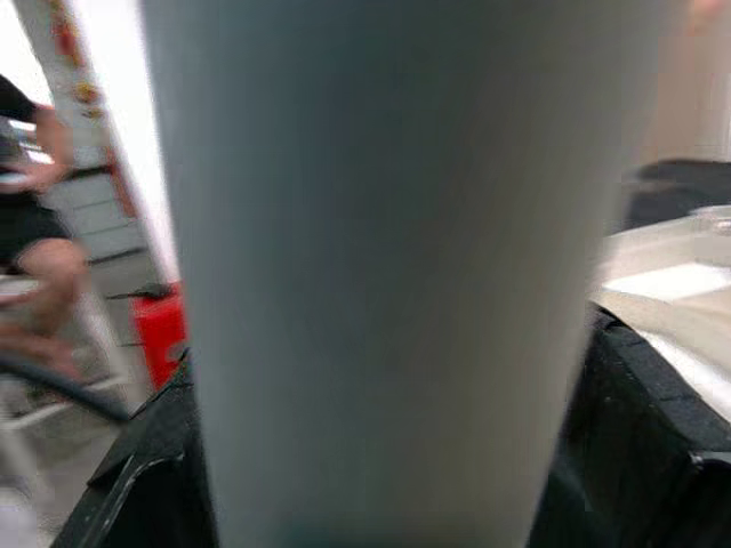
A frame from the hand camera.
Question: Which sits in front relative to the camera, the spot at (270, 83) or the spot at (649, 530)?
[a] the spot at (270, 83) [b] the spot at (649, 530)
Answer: a

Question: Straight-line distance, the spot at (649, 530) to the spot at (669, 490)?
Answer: 0.8 cm.

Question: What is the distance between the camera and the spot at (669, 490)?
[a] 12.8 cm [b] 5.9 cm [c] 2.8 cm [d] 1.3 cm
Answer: b

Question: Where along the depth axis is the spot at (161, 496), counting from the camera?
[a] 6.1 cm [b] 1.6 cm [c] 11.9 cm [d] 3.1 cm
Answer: a

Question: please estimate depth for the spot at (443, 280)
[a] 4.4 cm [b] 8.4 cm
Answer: a

